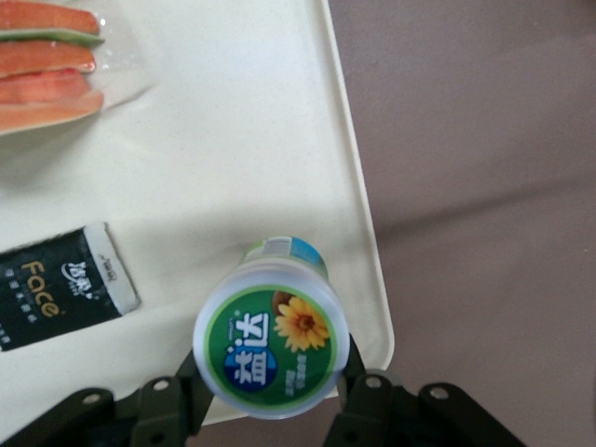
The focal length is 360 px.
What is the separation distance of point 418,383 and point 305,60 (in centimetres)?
21.8

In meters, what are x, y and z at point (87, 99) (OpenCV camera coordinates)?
(-0.113, -0.066, 0.186)

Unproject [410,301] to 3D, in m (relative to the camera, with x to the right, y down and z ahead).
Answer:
(0.070, 0.050, 0.231)

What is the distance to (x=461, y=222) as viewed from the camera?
8.68 inches

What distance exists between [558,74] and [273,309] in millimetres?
211

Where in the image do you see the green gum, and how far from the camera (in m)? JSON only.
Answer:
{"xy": [272, 350], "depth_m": 0.122}

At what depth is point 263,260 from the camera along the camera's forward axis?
0.132 meters

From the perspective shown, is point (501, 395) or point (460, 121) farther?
point (501, 395)

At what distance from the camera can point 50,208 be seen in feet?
0.690

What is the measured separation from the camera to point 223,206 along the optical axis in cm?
21.3

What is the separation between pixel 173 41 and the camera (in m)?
0.194

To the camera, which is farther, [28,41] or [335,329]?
[28,41]

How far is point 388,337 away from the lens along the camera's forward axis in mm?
226

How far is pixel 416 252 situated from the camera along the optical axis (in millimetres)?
224

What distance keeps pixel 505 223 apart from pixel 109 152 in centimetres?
24.1

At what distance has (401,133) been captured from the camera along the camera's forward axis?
20.8 cm

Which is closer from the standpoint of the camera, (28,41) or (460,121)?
(28,41)

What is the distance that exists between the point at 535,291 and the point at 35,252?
29.8cm
